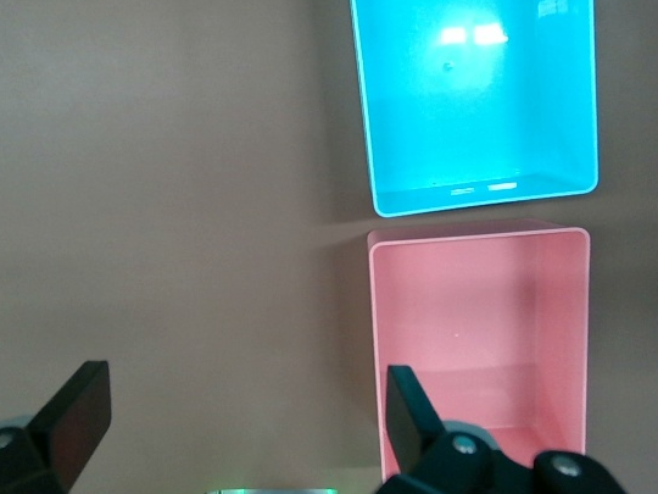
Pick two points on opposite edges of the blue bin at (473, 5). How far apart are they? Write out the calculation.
Physical size ≈ 25.3 cm
Edges: (358, 63), (593, 57)
Size in pixels = √((593 - 358)² + (63 - 57)²) = 235 px
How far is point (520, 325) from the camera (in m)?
0.637
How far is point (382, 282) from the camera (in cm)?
63.7
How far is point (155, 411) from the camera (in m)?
0.686
